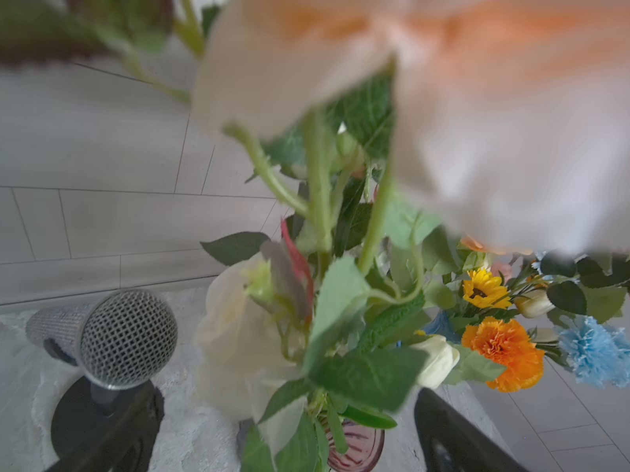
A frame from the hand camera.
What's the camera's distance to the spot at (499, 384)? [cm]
Approximately 32.1 centimeters.

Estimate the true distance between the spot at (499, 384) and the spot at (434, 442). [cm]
Close to 31.3 centimeters.

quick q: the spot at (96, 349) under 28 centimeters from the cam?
yes

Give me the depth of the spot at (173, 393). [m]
Estimated at 0.366 meters.

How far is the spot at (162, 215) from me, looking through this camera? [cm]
The spot at (162, 215) sits about 36.2 centimeters away.

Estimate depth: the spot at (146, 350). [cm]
The depth is 13.5 centimeters.

